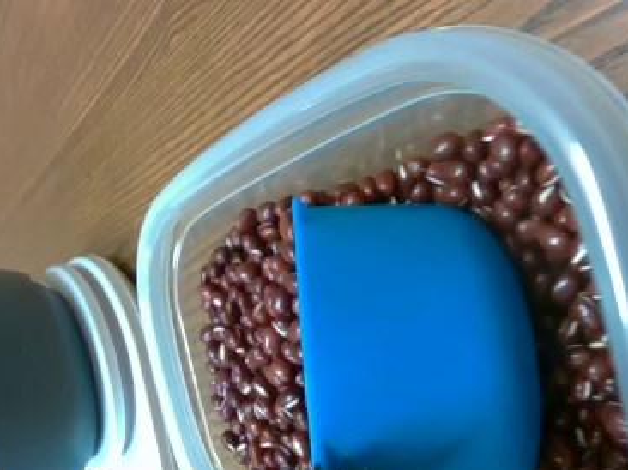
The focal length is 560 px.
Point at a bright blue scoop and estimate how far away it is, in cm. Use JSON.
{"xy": [419, 343], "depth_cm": 10.6}
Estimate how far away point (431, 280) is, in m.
0.109
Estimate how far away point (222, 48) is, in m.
0.255
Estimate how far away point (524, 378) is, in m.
0.109
